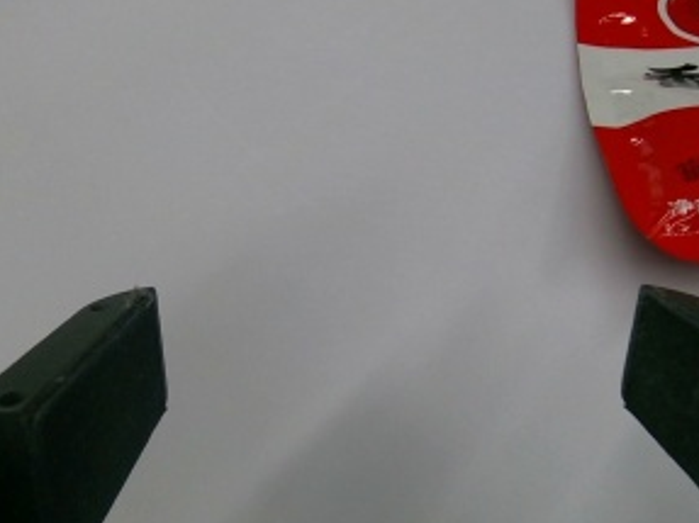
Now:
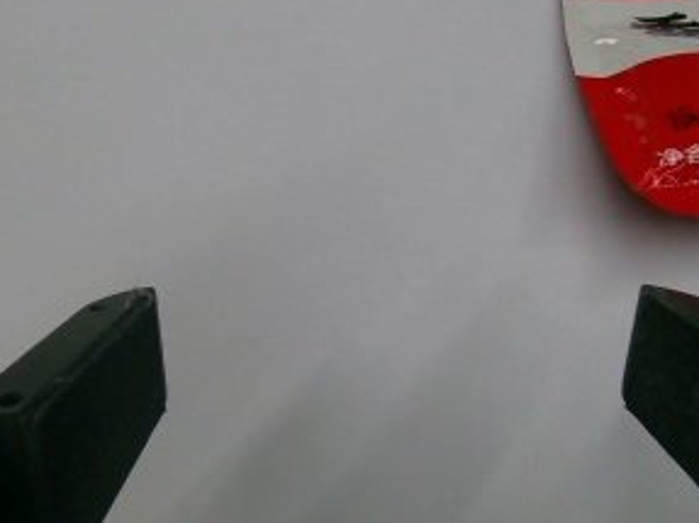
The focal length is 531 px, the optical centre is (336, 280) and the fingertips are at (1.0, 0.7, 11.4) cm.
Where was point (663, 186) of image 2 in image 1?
[675, 234]
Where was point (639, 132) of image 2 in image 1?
[651, 182]
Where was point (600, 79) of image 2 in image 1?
[615, 129]
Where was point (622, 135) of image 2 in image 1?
[635, 185]
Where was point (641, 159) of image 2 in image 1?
[654, 208]
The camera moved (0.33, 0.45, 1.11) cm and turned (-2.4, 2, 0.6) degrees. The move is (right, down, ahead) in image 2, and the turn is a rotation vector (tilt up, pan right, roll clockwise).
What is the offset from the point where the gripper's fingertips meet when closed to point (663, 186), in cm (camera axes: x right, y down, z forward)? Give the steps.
Match in image 1: (675, 234)
Lens distortion: small
Without the rotation = (675, 234) rotated by (2.4, -2, -0.6) degrees = (650, 209)
Disparity in y = 209 - 186 = 23 px
Pixels from centre = 209 - 280 = -71 px
Depth = (focal length * move down - pixels from centre * move ahead) / disparity = (531 * 0.45 - (-71) * 1.11) / 23 = (238.95 - (-78.81)) / 23 = 317.76 / 23 = 13.8 cm
Right of the camera = (x - centre x) * depth / focal length = (663 - 336) * 13.8 / 531 = 8.5 cm
Down from the camera = (y - centre y) * depth / focal length = (186 - 280) * 13.8 / 531 = -2.4 cm
From the fingertips = (right, down, depth) - fingertips = (8.5, -2.4, 13.8) - (1.0, 0.7, 11.4) = (7.5, -3.1, 2.4) cm
Is that point where the fingertips would close? no
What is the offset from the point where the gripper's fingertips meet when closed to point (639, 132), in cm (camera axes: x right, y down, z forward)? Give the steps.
Match in image 1: (651, 182)
Lens distortion: small
Without the rotation = (651, 182) rotated by (2.4, -2, -0.6) degrees = (628, 158)
Disparity in y = 158 - 132 = 26 px
Pixels from centre = 158 - 280 = -122 px
Depth = (focal length * move down - pixels from centre * move ahead) / disparity = (531 * 0.45 - (-122) * 1.11) / 26 = (238.95 - (-135.42)) / 26 = 374.37 / 26 = 14.4 cm
Right of the camera = (x - centre x) * depth / focal length = (639 - 336) * 14.4 / 531 = 8.2 cm
Down from the camera = (y - centre y) * depth / focal length = (132 - 280) * 14.4 / 531 = -4.0 cm
From the fingertips = (right, down, depth) - fingertips = (8.2, -4.0, 14.4) - (1.0, 0.7, 11.4) = (7.2, -4.7, 3.0) cm
Is that point where the fingertips would close? no
